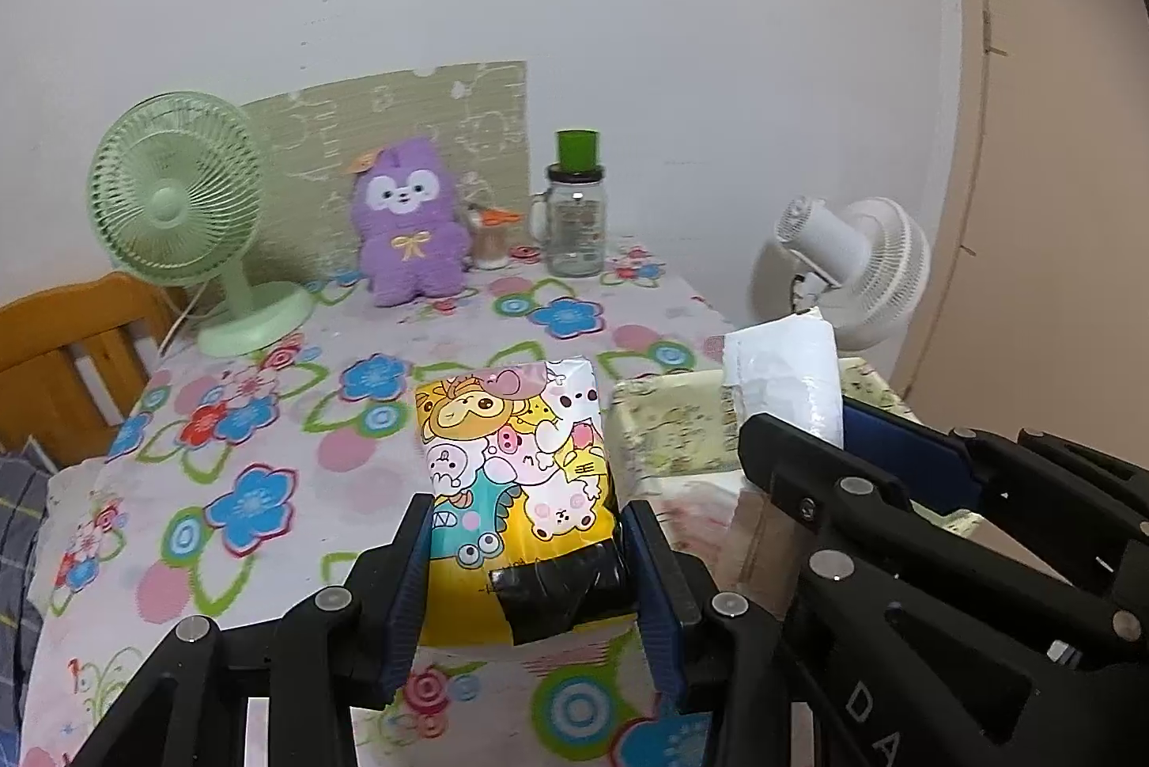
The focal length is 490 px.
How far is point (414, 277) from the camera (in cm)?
56.7
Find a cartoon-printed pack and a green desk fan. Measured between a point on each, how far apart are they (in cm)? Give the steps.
Cartoon-printed pack: pixel (515, 449), depth: about 11.7 cm
Green desk fan: pixel (176, 170), depth: about 34.4 cm
Difference across the image: about 39.8 cm
Depth difference = 34.4 - 11.7 = 22.7 cm
Distance = sqrt(difference across the image^2 + depth difference^2) = sqrt(39.8^2 + 22.7^2) = 45.8 cm
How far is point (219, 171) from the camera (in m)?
0.370
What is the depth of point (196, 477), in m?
0.353
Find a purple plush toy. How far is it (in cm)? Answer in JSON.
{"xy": [413, 248], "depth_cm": 55.5}
